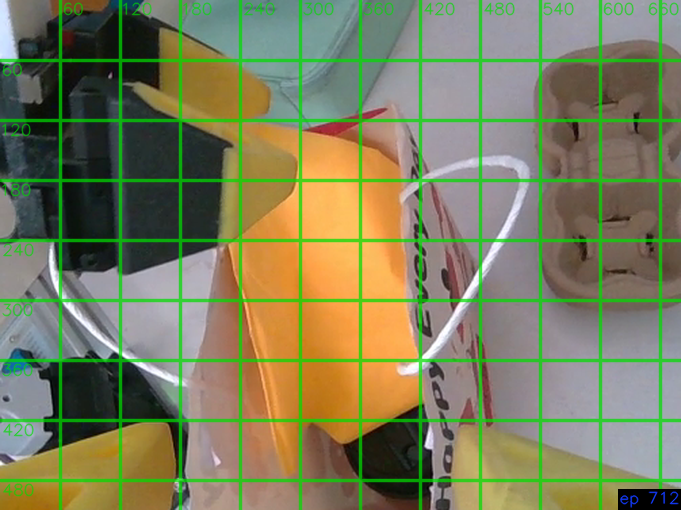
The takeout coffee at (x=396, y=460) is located 28.2 cm from the end effector's fingertips.
